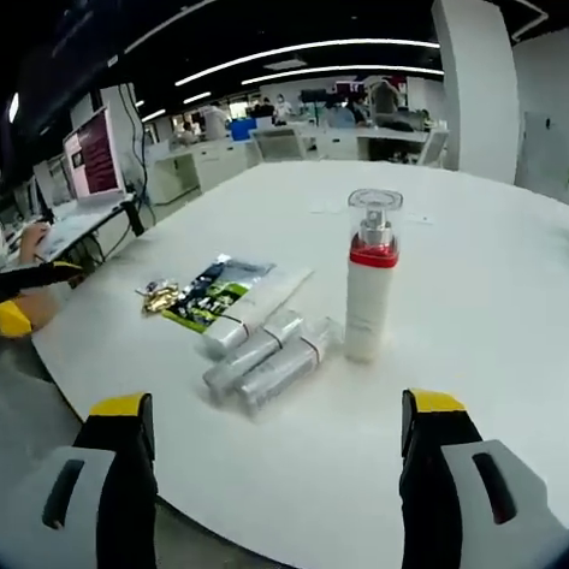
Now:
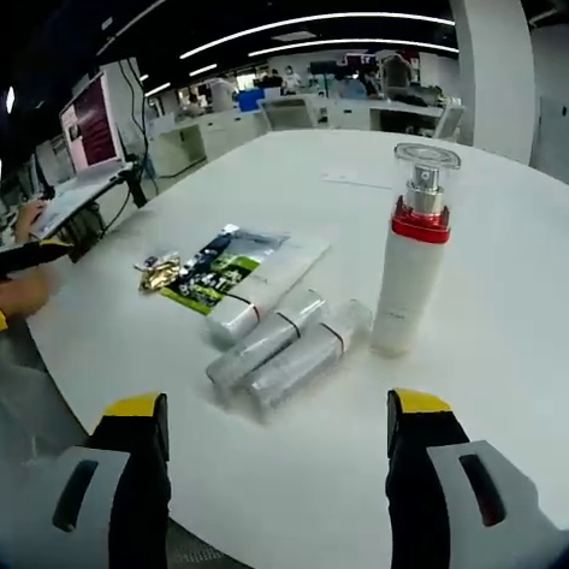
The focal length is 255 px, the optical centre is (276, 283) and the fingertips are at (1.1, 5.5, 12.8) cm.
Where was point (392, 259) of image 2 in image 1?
[352, 283]
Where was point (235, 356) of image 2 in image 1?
[227, 365]
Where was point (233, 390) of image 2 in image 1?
[226, 391]
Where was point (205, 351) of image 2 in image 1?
[201, 362]
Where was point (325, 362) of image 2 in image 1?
[302, 369]
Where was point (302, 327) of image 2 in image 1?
[284, 341]
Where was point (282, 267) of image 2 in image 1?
[268, 292]
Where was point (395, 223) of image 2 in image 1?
[352, 254]
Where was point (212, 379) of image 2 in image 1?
[208, 383]
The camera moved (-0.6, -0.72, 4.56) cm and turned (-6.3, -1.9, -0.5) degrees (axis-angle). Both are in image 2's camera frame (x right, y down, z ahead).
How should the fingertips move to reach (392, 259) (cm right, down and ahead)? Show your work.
Same point in image 1: (352, 283)
Lens distortion: too large to triangulate
Estimated depth ~ 14.9 cm
Right of the camera ~ 7.3 cm
Down from the camera ~ -1.5 cm
Offset = (right, down, depth) - fingertips = (7.3, -1.5, 14.9) - (1.1, 5.5, 12.8) = (6.2, -7.0, 2.1) cm
Would the fingertips close on that exact spot? no
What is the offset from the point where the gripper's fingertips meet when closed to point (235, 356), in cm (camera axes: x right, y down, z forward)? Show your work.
Same point in image 1: (227, 365)
Lens distortion: too large to triangulate
Estimated depth ~ 20.0 cm
Right of the camera ~ -3.4 cm
Down from the camera ~ 6.0 cm
Offset = (right, down, depth) - fingertips = (-3.4, 6.0, 20.0) - (1.1, 5.5, 12.8) = (-4.5, 0.5, 7.2) cm
Would the fingertips close on that exact spot? no
